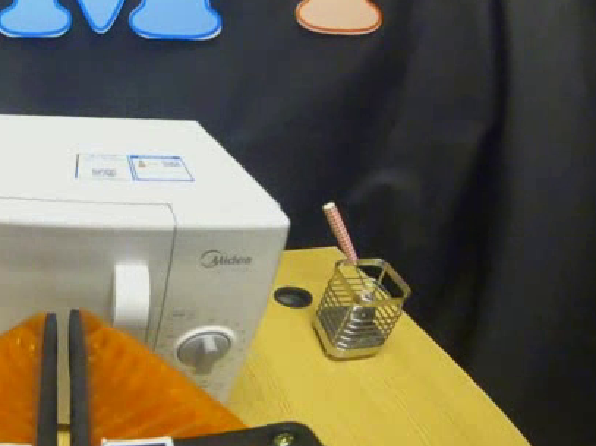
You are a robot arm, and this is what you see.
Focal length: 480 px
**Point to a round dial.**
204,348

